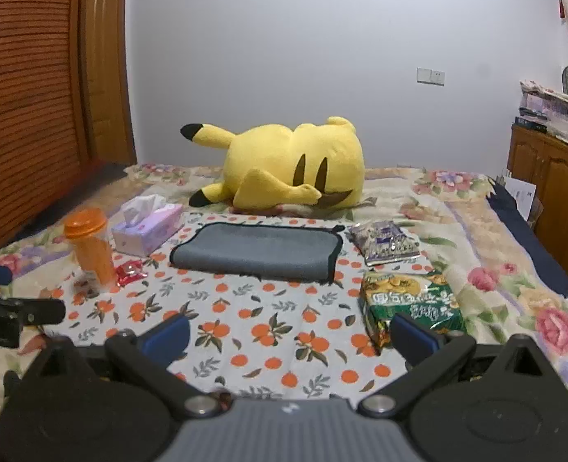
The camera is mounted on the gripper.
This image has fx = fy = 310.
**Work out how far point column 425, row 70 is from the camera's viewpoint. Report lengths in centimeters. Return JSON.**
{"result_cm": 146}

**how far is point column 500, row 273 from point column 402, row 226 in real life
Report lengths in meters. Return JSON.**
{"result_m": 0.28}

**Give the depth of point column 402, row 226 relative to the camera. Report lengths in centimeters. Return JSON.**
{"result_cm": 72}

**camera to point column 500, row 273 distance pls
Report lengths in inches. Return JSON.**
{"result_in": 21}

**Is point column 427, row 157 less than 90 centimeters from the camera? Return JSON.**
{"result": false}

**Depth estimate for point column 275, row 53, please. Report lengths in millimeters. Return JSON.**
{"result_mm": 1600}

